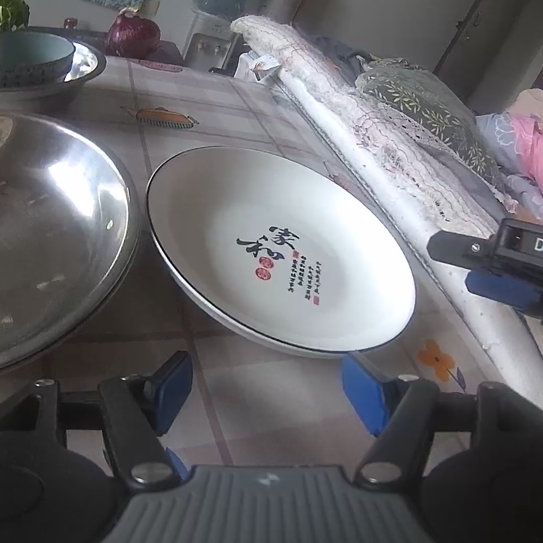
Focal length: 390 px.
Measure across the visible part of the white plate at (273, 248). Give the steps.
Actual span ≈ 17.3 cm
Edges: (148, 188), (409, 319)
Apparent span = √((409 − 148)² + (319 − 188)²) = 292 px
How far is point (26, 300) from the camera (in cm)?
16.4
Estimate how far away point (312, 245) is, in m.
0.280
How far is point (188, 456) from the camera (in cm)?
15.0
